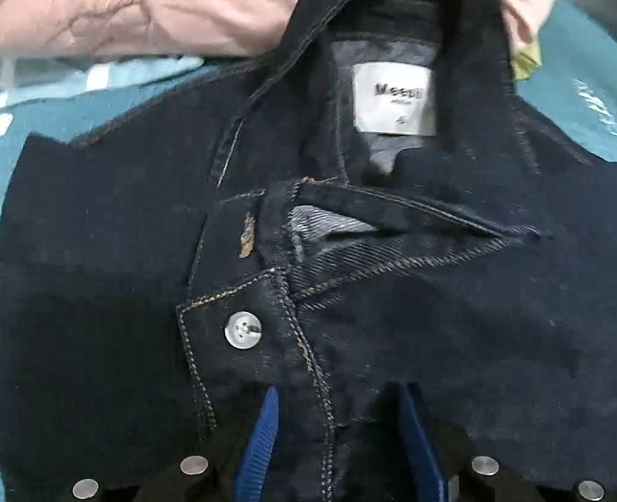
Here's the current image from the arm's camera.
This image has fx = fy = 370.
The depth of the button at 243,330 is 0.126 m.
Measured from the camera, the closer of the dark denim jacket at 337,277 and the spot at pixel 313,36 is the dark denim jacket at 337,277.
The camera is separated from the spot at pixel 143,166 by 0.178 m.
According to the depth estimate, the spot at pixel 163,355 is 0.132 m from the camera.
